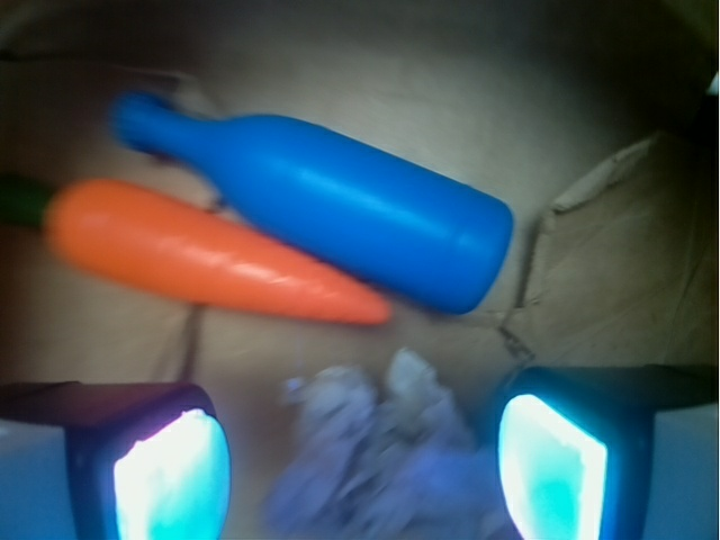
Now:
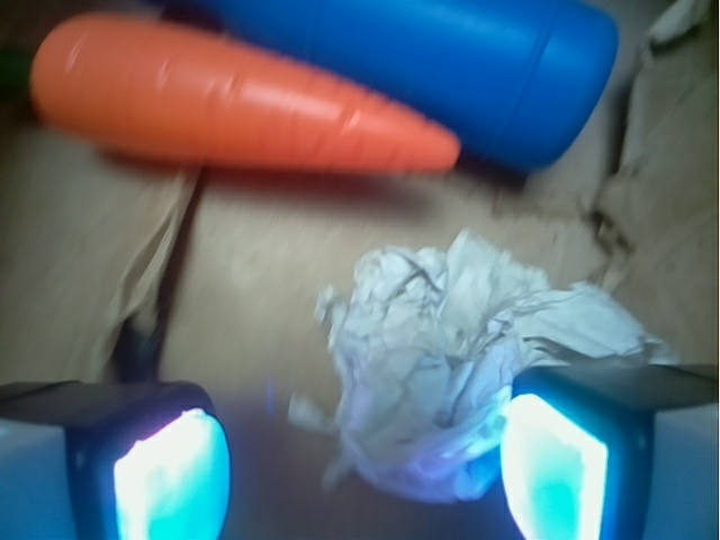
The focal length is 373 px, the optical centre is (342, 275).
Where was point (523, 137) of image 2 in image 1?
[438, 302]
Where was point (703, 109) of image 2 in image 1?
[606, 246]
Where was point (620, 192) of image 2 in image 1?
[523, 318]
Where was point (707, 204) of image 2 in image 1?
[598, 320]
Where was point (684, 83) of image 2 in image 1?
[590, 227]
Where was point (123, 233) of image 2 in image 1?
[146, 333]
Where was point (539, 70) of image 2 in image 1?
[448, 264]
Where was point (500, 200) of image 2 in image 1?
[434, 314]
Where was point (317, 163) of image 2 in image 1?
[292, 315]
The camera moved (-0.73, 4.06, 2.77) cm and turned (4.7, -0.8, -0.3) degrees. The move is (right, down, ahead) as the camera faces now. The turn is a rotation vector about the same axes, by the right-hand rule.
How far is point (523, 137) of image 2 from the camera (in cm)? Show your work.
Same point in image 1: (438, 302)
Lens distortion: small
With the camera's turn undone = (438, 302) rotated by (-4.7, 0.8, 0.3) degrees = (444, 334)
Disparity in y = 334 − 137 = 197 px
Pixels from centre = 334 − 275 = 59 px
Depth = (focal length × move down − pixels from centre × move ahead) ÷ disparity = (373 × 4.06 − 59 × 2.77) ÷ 197 = (1514.38 − 163.43) ÷ 197 = 1350.95 ÷ 197 = 6.9 cm
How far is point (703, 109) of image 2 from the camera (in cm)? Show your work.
Same point in image 1: (606, 246)
Lens distortion: too large to triangulate
Depth by eye ≈ 7.8 cm
